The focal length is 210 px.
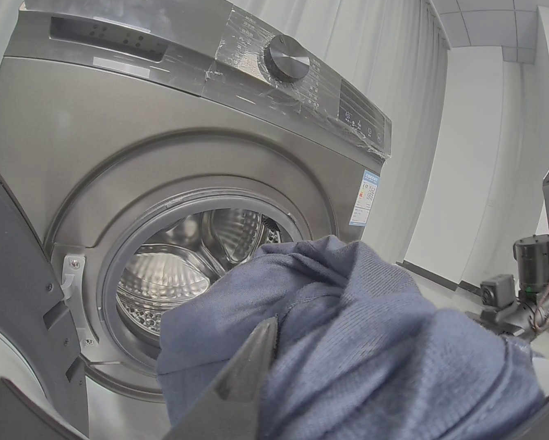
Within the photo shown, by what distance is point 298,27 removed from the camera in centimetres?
71.6

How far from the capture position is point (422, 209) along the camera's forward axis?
2099 mm

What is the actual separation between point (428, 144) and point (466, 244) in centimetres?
113.9

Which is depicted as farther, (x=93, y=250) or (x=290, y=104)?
(x=290, y=104)

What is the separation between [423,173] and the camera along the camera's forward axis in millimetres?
1891

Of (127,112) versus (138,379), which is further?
(138,379)

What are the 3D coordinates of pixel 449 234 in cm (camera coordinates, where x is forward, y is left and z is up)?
(187.5, -188.8, -18.1)

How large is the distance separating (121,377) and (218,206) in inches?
11.70

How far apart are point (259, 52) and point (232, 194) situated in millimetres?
167

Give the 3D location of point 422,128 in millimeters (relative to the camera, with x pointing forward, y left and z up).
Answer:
(1613, -1381, 851)

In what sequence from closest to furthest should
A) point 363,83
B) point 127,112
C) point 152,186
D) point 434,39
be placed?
point 127,112 < point 152,186 < point 363,83 < point 434,39

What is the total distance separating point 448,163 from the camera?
6.053 ft

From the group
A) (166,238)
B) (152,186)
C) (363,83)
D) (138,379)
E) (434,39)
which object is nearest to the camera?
(152,186)

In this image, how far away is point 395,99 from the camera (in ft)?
4.109

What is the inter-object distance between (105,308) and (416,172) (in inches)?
89.63

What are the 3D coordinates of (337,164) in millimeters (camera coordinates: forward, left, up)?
(323, -99, 88)

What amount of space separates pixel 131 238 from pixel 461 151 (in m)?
2.756

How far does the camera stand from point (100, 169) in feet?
0.544

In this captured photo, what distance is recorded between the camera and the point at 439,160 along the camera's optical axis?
1.920 meters

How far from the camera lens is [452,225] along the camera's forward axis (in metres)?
1.854

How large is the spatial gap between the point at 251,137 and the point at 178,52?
0.391 feet

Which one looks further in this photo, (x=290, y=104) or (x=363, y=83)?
(x=363, y=83)

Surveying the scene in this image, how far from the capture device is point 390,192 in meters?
1.559
